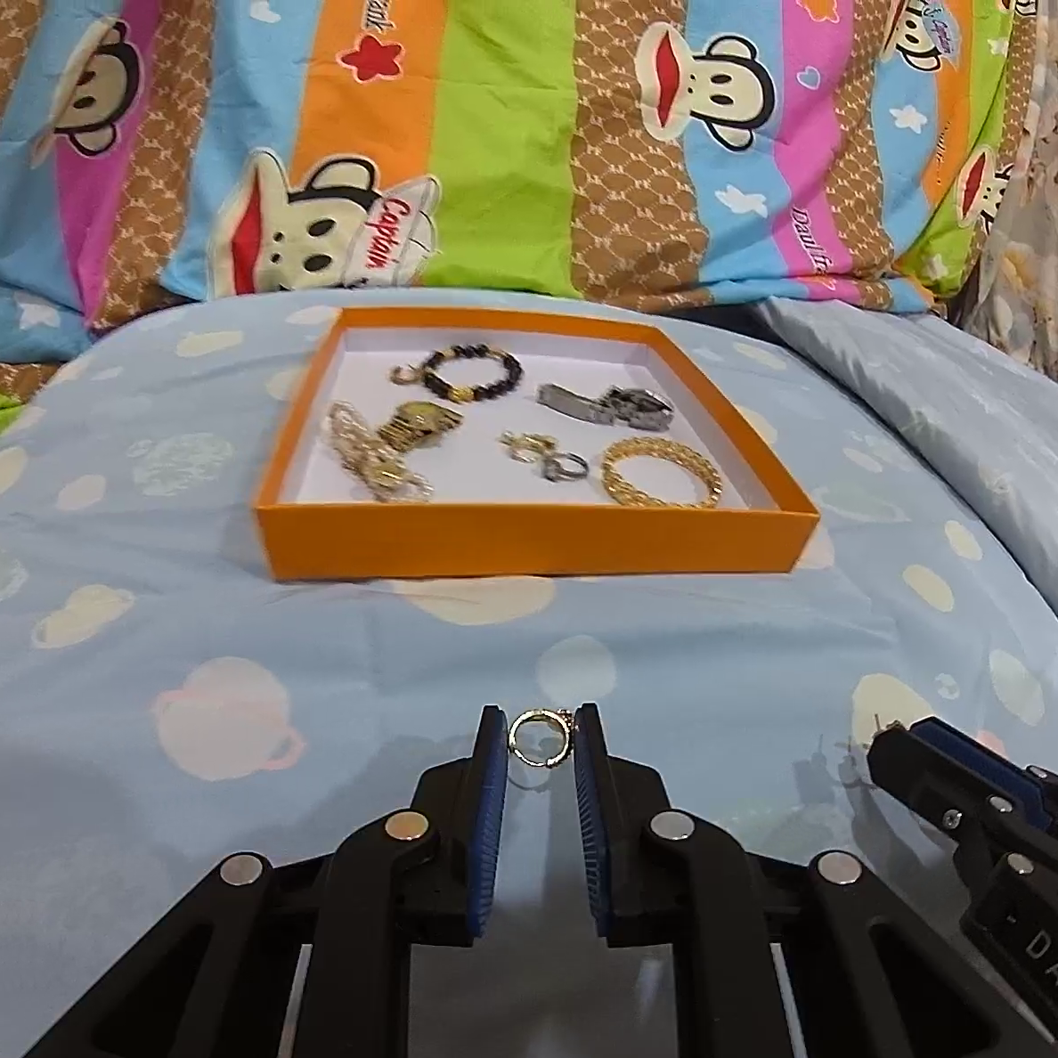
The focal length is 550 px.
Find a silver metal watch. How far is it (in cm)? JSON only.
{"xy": [608, 409], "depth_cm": 27.7}
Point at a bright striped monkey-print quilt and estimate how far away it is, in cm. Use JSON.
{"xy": [450, 159], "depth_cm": 40.4}
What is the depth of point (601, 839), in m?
0.078
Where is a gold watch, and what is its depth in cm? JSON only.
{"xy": [419, 421], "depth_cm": 23.4}
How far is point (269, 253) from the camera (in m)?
0.378
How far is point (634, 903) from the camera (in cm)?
6.6
